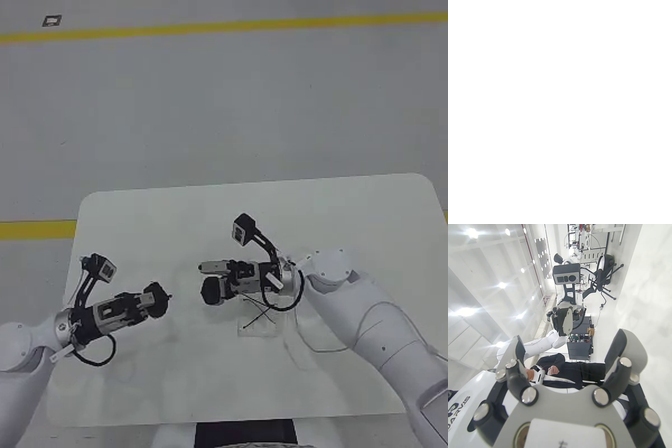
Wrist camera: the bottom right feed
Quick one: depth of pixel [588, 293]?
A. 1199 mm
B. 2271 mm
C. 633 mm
B. 2271 mm
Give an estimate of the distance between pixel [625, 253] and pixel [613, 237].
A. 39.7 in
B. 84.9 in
A. 39.7 in
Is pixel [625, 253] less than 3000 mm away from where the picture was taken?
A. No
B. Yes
B. Yes
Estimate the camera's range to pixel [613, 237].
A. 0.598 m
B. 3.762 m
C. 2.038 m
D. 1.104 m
C. 2.038 m
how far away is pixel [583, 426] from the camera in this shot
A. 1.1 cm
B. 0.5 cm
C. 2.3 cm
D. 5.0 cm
D. 5.0 cm
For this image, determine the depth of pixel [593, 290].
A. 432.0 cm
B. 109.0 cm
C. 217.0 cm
C. 217.0 cm
